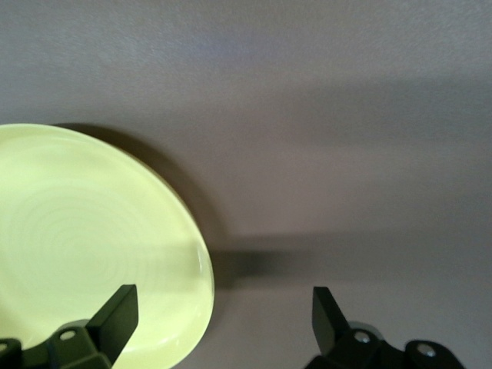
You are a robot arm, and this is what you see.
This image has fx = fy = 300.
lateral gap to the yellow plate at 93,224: 8 centimetres left
